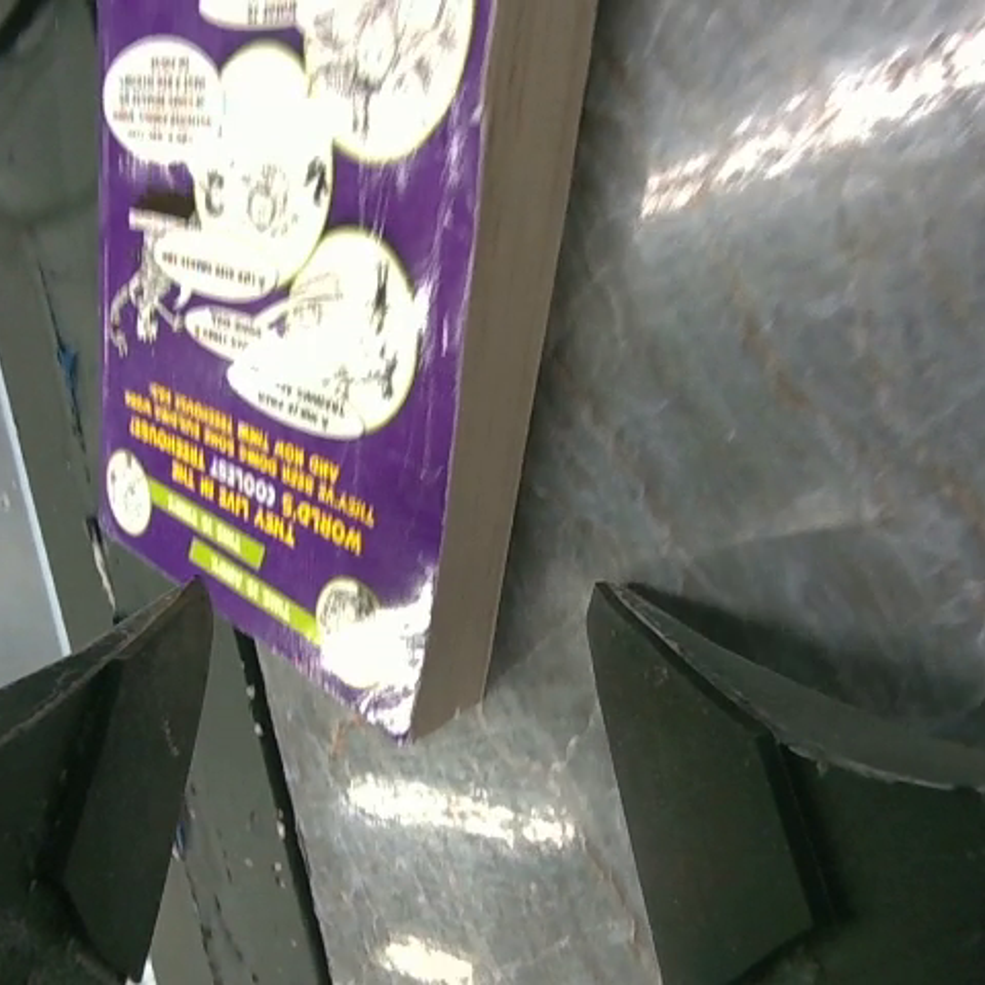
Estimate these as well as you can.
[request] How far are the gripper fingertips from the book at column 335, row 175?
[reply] Around 80 mm, I'd say.
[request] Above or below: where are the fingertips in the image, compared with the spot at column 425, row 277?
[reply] In the image, the fingertips are below the spot at column 425, row 277.
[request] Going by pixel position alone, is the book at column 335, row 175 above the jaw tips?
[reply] Yes.
